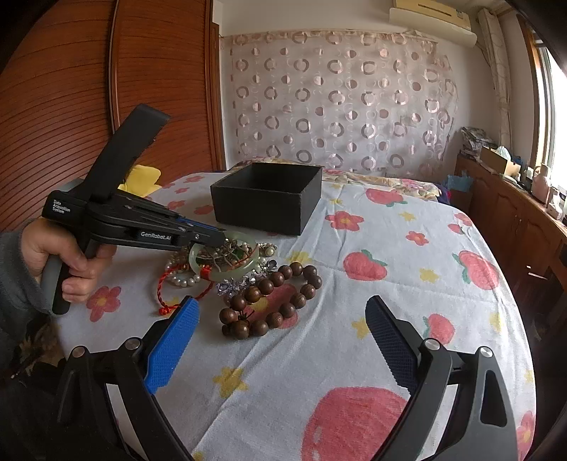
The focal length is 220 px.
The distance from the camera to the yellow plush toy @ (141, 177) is 63.8 centimeters.
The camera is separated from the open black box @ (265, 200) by 25.7 centimeters.
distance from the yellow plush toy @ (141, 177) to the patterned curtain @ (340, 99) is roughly 183.1 centimeters
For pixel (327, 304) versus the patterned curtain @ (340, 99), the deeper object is the patterned curtain @ (340, 99).
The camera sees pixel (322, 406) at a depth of 10.9 centimeters.
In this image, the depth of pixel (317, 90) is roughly 169.8 centimeters.
